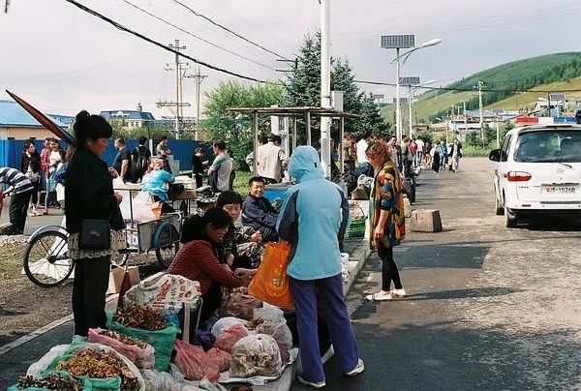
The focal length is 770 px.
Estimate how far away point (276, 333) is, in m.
6.285
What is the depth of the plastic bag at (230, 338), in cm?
605.5
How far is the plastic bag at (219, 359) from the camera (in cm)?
577.7
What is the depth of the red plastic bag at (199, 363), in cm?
551.2
